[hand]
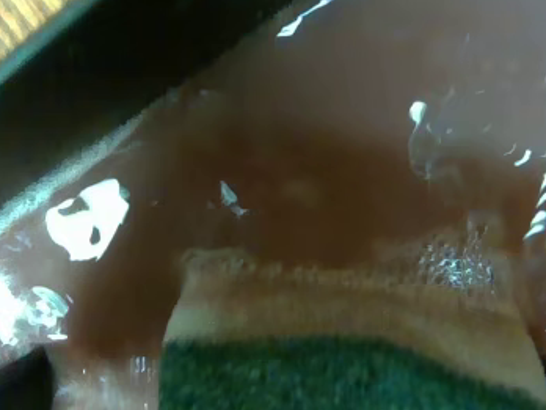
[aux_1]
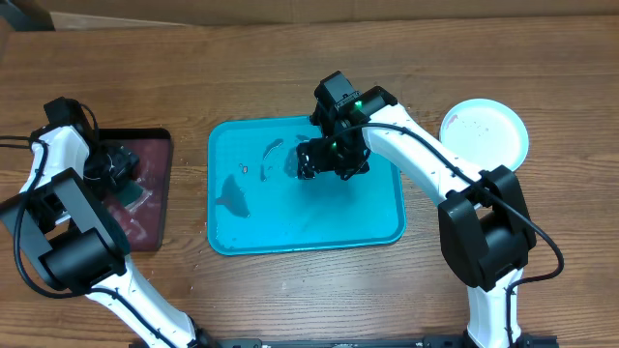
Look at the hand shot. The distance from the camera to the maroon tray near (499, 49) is 7.4 centimetres.
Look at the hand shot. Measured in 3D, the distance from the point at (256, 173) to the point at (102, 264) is 3.3 centimetres.
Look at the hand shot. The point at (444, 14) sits 7.3 centimetres from the camera.
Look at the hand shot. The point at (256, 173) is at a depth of 8.2 centimetres.
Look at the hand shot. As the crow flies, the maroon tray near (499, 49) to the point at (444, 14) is 1.0 centimetres.
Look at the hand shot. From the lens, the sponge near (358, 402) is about 6.7 centimetres away.
